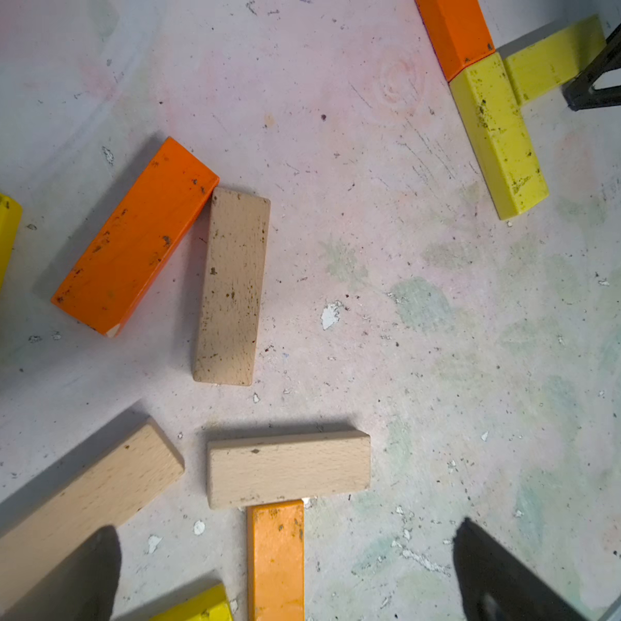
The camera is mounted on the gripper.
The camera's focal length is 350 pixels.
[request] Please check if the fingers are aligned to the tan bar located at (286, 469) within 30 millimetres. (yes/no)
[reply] No
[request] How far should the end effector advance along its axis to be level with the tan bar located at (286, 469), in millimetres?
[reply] 70 millimetres
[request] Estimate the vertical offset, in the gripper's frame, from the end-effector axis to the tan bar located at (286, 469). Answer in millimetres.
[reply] Down: 54 millimetres
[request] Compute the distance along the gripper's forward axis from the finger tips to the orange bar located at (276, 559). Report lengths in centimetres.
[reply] 5.1 centimetres
